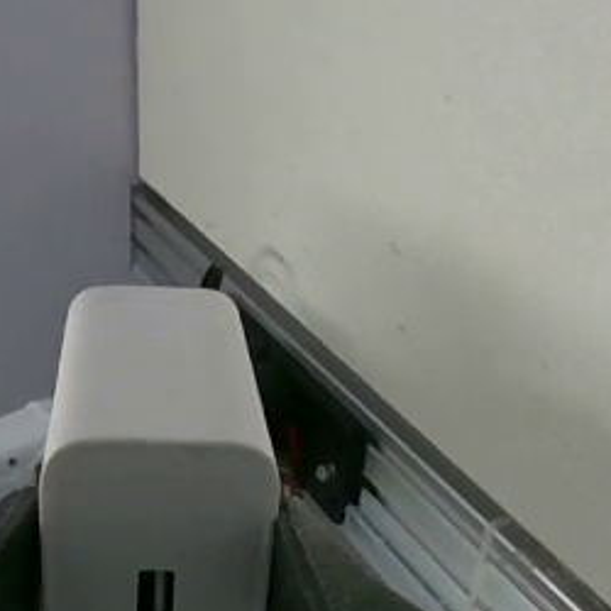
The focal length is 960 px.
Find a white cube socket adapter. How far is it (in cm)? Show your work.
Position in the image: (157, 472)
Opposite edges: (40, 518), (274, 518)
Apparent size = 274 − 40 = 234 px
Real size ≈ 3.1 cm
Depth = focal length × real size / apparent size = 960 × 3.1 / 234 = 12.7 cm
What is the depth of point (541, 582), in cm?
41.7
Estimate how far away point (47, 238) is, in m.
0.838
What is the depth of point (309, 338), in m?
0.583
